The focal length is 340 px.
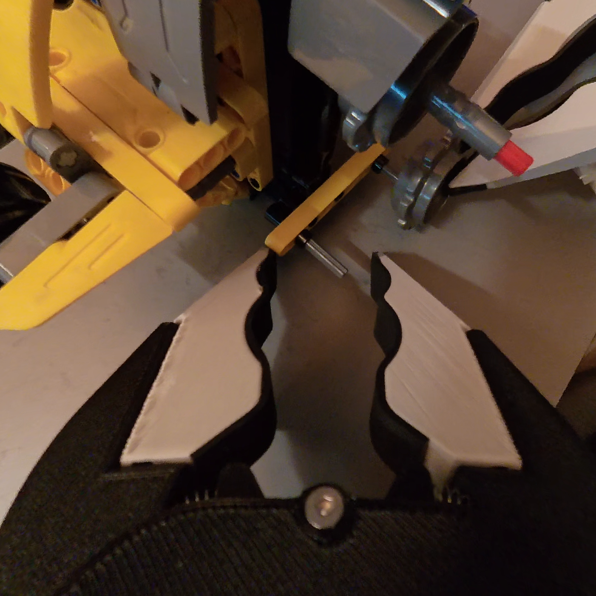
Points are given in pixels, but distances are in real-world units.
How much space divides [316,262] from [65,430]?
4.24 inches

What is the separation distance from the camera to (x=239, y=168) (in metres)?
0.109

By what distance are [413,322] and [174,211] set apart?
0.219ft

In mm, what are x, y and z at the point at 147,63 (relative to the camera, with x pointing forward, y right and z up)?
(66, -27, 43)

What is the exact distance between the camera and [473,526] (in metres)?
0.048

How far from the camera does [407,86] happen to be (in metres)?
0.065

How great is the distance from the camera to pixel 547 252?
161 millimetres

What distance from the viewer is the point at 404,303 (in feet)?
0.331

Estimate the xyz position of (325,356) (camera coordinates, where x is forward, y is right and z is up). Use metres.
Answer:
(0.146, 0.013, -0.025)

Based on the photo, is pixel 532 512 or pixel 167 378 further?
pixel 167 378

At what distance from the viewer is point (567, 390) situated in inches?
8.33

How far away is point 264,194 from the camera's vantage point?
0.161 meters

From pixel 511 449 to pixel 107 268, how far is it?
0.090m

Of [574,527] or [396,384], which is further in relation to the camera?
[396,384]

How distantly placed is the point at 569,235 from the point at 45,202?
0.706 ft

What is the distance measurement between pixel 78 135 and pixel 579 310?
0.205 meters

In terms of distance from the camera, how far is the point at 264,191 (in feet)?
0.501

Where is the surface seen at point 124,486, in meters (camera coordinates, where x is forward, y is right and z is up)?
(0.062, -0.029, -0.032)

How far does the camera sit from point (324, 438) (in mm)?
139

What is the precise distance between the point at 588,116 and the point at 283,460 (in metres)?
0.161
